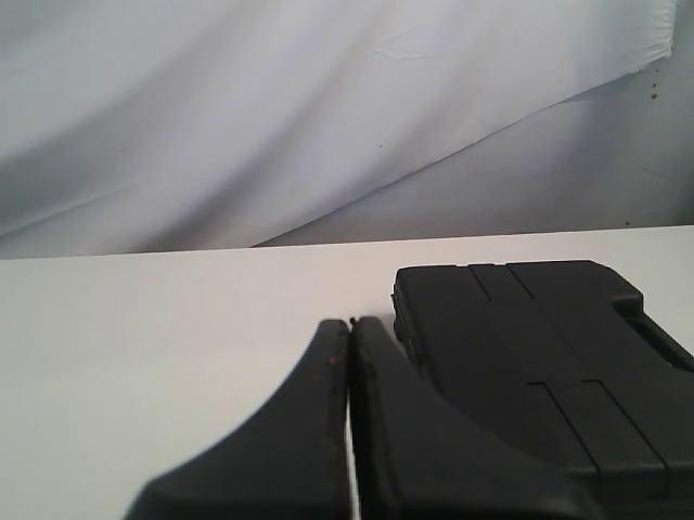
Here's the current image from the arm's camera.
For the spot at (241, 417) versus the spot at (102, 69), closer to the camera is the spot at (241, 417).
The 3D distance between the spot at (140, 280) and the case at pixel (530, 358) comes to 45.7 cm.
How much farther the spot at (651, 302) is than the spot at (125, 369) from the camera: 9.5 cm.
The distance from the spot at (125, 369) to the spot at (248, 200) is 51.8 cm.
